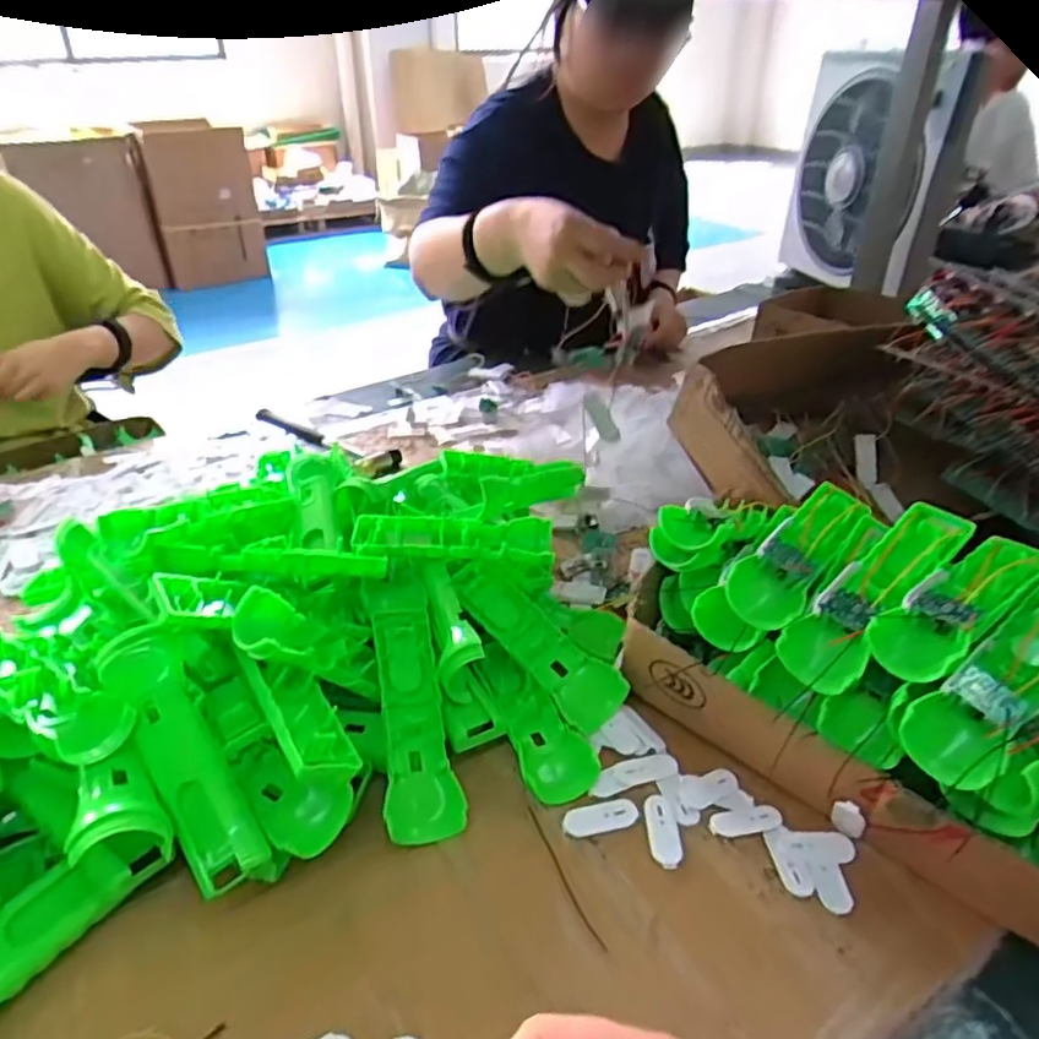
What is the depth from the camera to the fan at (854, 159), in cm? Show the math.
Opposite edges: (897, 50), (841, 287)
Actual size across the view ~ 42.4 cm
Size in pixels = sqrt((897 - 841)**2 + (287 - 50)**2) = 244 px
Focal length ~ 740 px
Distance = focal length * actual size / size in pixels = 740 * 42.4 / 244 = 128.6 cm
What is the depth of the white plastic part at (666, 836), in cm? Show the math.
Opposite edges: (655, 794), (671, 870)
Actual size across the view ~ 5.1 cm
Size in pixels = sqrt((671 - 655)**2 + (870 - 794)**2) = 78 px
Distance = focal length * actual size / size in pixels = 740 * 5.1 / 78 = 48.4 cm
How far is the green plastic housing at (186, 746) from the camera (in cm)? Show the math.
Opposite edges: (125, 633), (238, 884)
Actual size across the view ~ 16.6 cm
Size in pixels = sqrt((238 - 125)**2 + (884 - 633)**2) = 275 px
Distance = focal length * actual size / size in pixels = 740 * 16.6 / 275 = 44.7 cm
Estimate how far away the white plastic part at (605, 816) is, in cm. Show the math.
Opposite edges: (562, 827), (638, 809)
Actual size across the view ~ 5.2 cm
Size in pixels = sqrt((638 - 562)**2 + (827 - 809)**2) = 78 px
Distance = focal length * actual size / size in pixels = 740 * 5.2 / 78 = 49.3 cm
